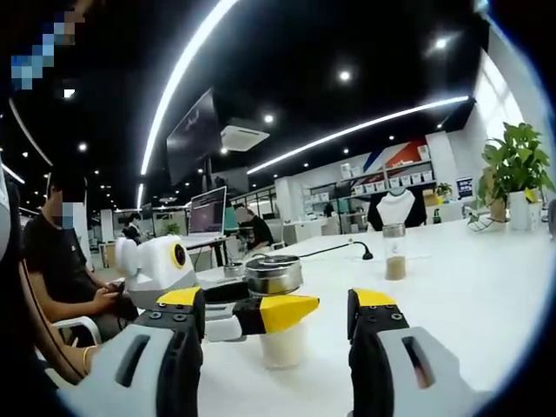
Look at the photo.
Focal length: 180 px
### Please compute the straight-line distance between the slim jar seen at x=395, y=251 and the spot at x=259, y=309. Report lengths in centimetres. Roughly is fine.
34

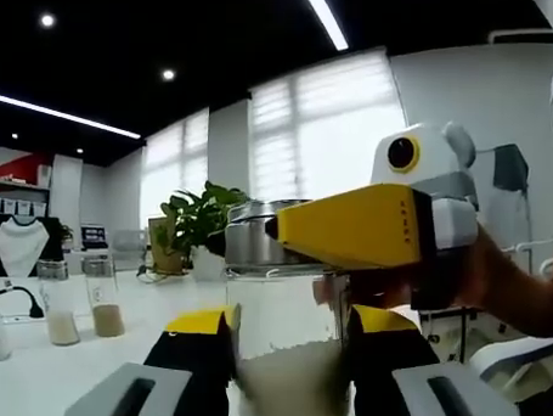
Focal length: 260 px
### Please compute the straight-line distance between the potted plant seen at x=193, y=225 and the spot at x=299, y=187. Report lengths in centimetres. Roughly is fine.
182

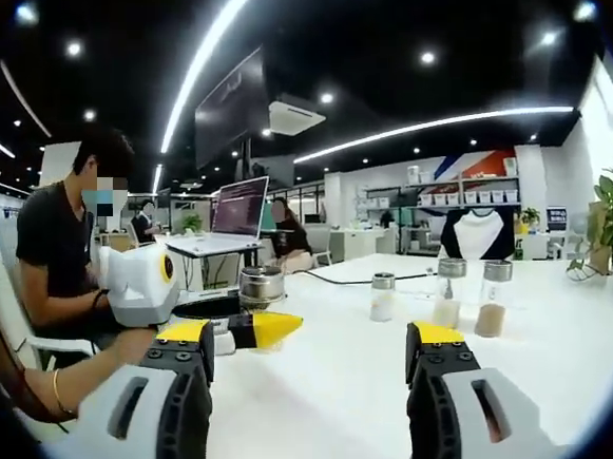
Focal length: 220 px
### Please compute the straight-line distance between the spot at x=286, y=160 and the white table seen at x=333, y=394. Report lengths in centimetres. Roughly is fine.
213

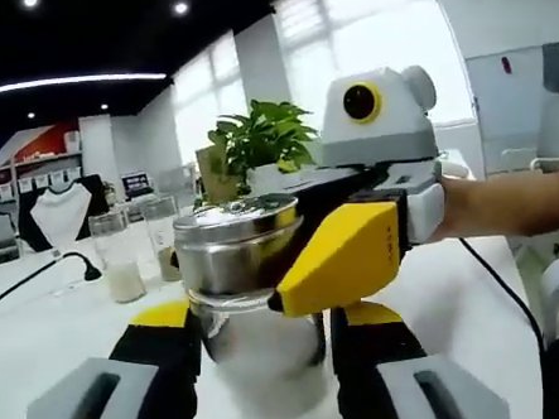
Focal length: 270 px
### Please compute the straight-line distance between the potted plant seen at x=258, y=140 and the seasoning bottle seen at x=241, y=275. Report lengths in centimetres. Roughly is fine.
81

